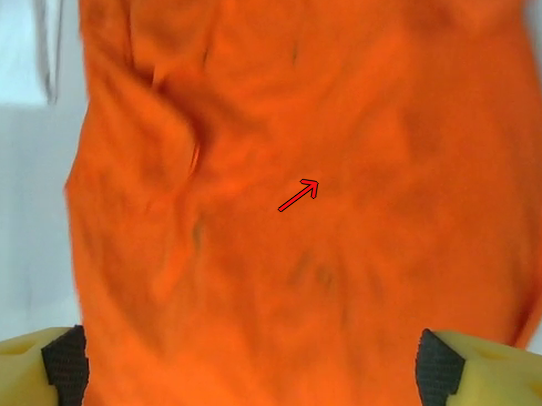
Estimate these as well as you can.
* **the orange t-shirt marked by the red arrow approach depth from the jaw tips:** 19.4 cm
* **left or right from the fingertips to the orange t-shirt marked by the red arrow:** right
